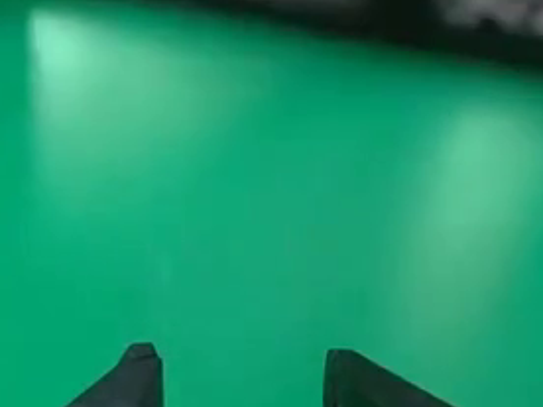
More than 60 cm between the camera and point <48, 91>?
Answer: No
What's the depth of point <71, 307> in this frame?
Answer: Roughly 18 cm
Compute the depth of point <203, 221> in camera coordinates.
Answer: Roughly 21 cm
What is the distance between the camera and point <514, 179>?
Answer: Roughly 25 cm
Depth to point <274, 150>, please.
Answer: Roughly 24 cm
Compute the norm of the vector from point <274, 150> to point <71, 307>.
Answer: Roughly 10 cm
